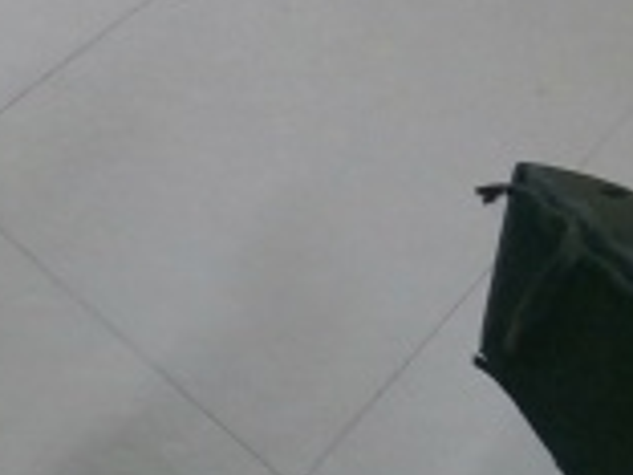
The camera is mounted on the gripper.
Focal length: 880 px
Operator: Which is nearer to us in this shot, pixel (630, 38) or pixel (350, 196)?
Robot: pixel (350, 196)
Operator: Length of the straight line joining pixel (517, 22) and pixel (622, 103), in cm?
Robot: 2.8
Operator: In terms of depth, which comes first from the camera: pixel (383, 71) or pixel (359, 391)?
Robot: pixel (359, 391)
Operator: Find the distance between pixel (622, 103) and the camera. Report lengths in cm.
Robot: 19.6
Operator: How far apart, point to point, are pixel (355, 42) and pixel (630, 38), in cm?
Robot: 5.9
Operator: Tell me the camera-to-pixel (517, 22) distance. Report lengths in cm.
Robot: 20.5
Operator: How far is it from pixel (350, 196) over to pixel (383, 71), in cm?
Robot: 3.3
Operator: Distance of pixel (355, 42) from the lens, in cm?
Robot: 19.5
